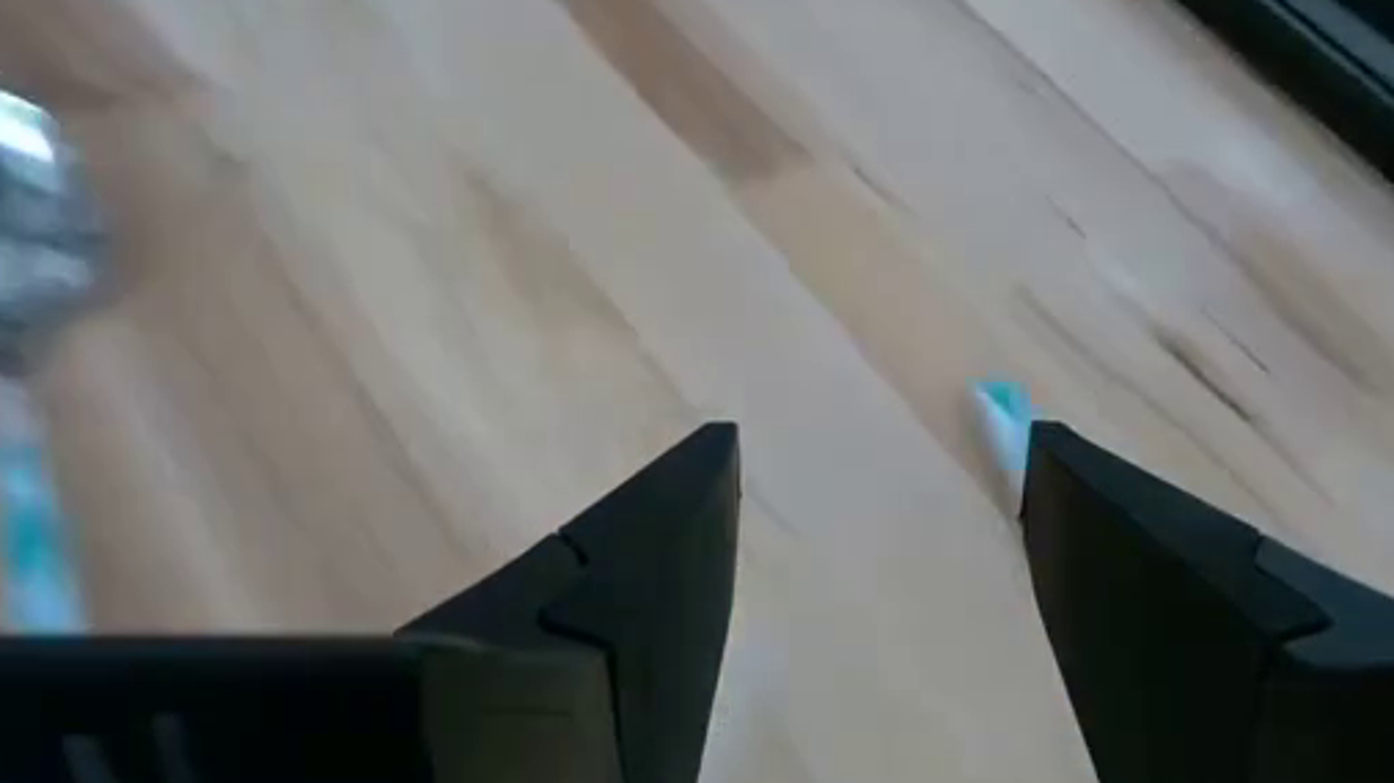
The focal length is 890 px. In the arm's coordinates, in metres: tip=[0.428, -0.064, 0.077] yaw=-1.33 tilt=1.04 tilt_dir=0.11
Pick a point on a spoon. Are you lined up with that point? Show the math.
Spoon: pixel (4, 210)
Going straight down, the gripper lands at: (771, 649)
Error right in the image ≈ -0.150 m
Error up in the image ≈ 0.060 m
Image right, in the arm's axes = (cos(yaw), sin(yaw)) = (cos(-1.33), sin(-1.33)) = (0.238, -0.971)
Image up, in the arm's axes = (-sin(yaw), cos(yaw)) = (0.971, 0.238)
Move = error right · image right + error up · image up = -0.150 · (0.238, -0.971) + 0.060 · (0.971, 0.238) = (0.023, 0.160) m
Target = tip + move = (0.428, -0.064) + (0.023, 0.160) = (0.451, 0.096) m
Length of the move = √(0.023² + 0.160²) = 0.162 m
Lined up (within 0.02 m)? 0.162 ≥ 0.02, so no
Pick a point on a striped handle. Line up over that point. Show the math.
Striped handle: pixel (39, 583)
Going straight down, the gripper lands at: (771, 649)
Error right in the image ≈ -0.123 m
Error up in the image ≈ -0.001 m
Image right, in the arm's axes = (cos(yaw), sin(yaw)) = (cos(-1.33), sin(-1.33)) = (0.238, -0.971)
Image up, in the arm's axes = (-sin(yaw), cos(yaw)) = (0.971, 0.238)
Move = error right · image right + error up · image up = -0.123 · (0.238, -0.971) + (-0.001) · (0.971, 0.238) = (-0.030, 0.119) m
Target = tip + move = (0.428, -0.064) + (-0.030, 0.119) = (0.398, 0.055) m
Length of the move = √((-0.030)² + 0.119²) = 0.123 m
Lined up before moving (within 0.02 m)? 0.123 ≥ 0.02, so no
